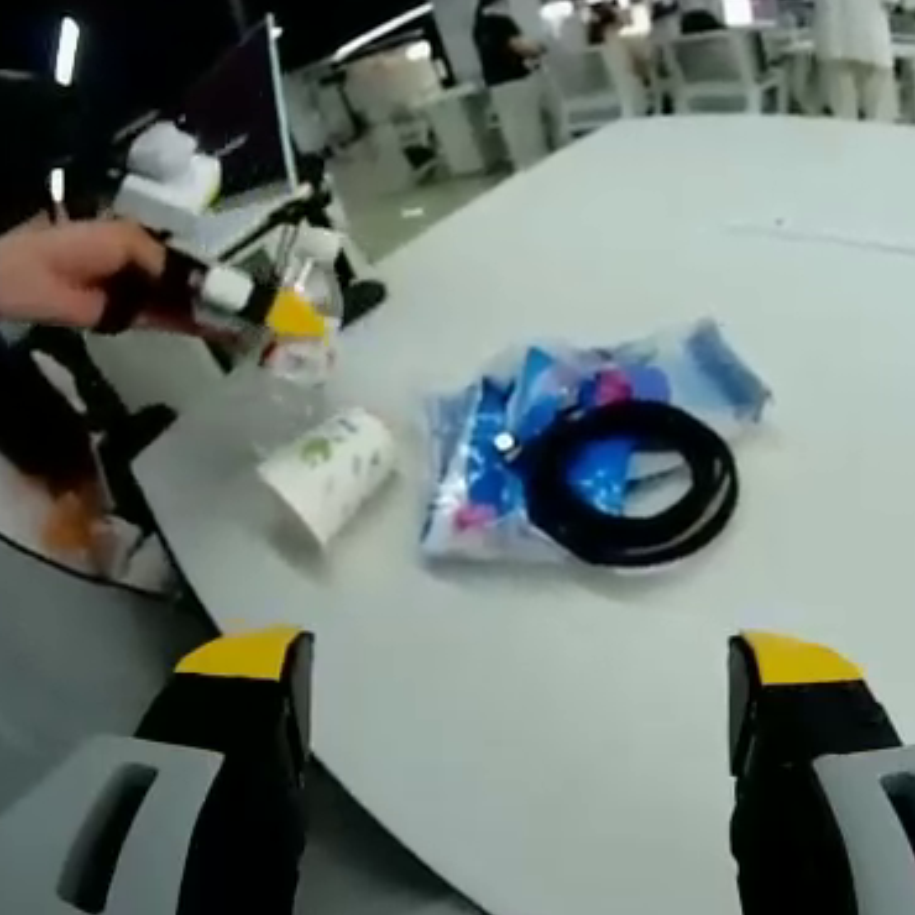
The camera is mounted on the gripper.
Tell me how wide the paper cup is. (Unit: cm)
5.6

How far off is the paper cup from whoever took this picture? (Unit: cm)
29.4

